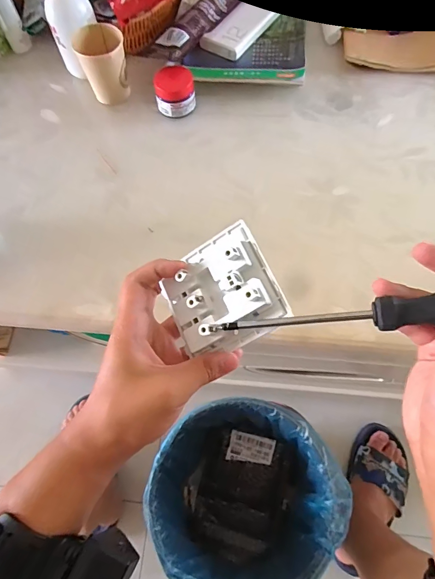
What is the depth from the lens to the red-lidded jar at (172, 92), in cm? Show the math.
Edges: (174, 65), (174, 118)
Physical size across the view ≈ 7.7 cm
Apparent size = 118 − 65 = 53 px
Focal length ≈ 370 px
Distance = focal length × physical size ÷ apparent size = 370 × 7.7 ÷ 53 = 53.8 cm
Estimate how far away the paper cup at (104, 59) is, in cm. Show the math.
Edges: (91, 24), (118, 104)
Physical size across the view ≈ 12.2 cm
Apparent size = √((118 − 91)² + (104 − 24)²) = 84 px
Distance = focal length × physical size ÷ apparent size = 370 × 12.2 ÷ 84 = 53.7 cm
